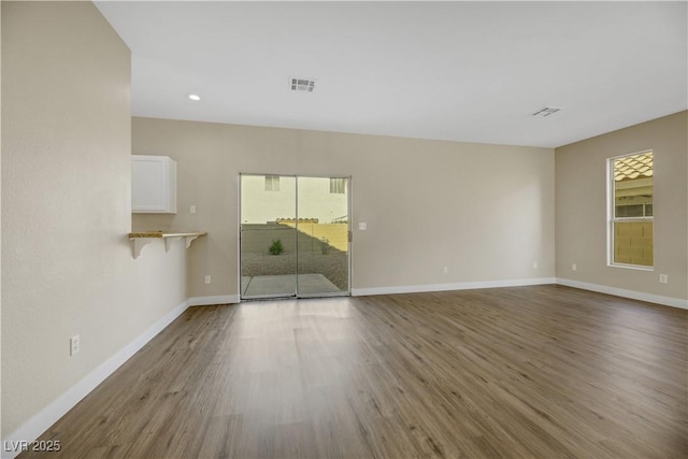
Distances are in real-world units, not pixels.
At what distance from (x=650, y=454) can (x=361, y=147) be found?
4.39 metres

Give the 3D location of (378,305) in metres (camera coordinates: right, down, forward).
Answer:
(0.52, 1.14, 4.08)

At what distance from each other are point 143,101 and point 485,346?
4.82 m

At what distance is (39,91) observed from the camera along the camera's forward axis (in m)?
1.50

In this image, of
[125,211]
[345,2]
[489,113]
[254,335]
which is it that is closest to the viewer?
[345,2]

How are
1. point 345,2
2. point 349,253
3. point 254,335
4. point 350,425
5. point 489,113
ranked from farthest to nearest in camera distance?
point 349,253
point 489,113
point 254,335
point 345,2
point 350,425

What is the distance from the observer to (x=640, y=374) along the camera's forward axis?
6.84 ft

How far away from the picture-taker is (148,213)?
381 cm

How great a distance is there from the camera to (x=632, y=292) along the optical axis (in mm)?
4379

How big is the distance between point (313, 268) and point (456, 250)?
8.84 ft

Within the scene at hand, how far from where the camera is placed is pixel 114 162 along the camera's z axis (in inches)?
86.9

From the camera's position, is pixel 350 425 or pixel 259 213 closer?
pixel 350 425

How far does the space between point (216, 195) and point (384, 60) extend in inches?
119

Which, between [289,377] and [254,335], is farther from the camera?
[254,335]

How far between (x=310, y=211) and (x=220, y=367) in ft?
9.20

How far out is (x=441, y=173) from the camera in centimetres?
509

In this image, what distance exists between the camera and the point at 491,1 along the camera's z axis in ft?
6.24

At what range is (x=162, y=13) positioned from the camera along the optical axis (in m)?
2.03

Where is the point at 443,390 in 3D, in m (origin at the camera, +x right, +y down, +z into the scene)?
(0.69, 1.12, 1.89)

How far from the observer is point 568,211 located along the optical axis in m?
5.39

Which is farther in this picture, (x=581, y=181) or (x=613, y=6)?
(x=581, y=181)

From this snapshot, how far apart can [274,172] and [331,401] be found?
3.47 meters

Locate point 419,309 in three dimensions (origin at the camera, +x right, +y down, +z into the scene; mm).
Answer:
(1084, 1138, 3898)
